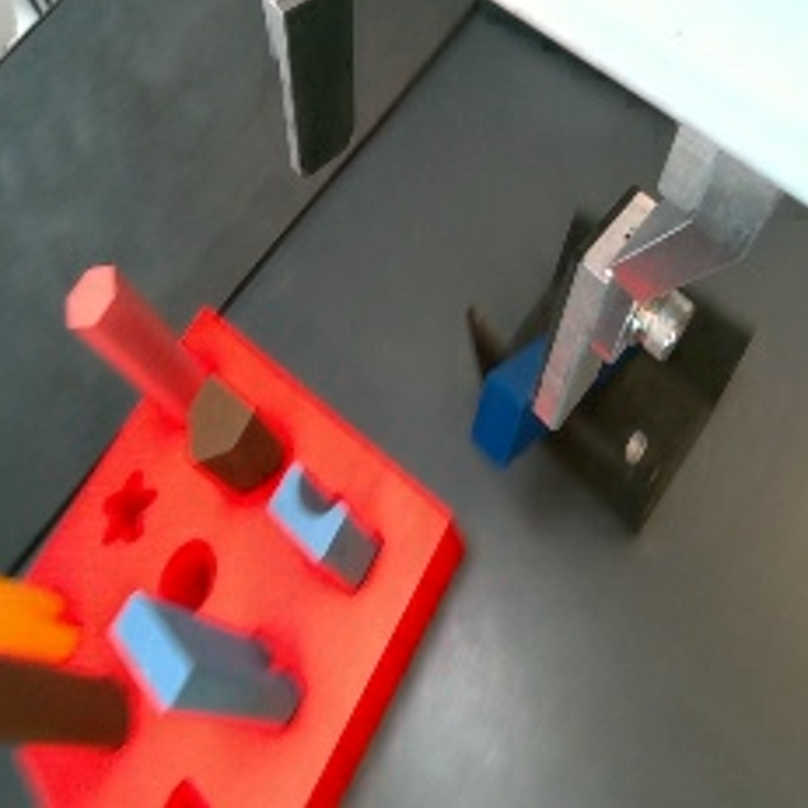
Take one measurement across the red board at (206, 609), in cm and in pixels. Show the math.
Physical size ≈ 24.2 cm
Edge pixels: (63, 518), (379, 719)
Size in the image = √((379 - 63)² + (719 - 518)²) = 375 px
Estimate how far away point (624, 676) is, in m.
0.30
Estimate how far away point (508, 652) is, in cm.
31.8
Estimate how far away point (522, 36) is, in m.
0.49
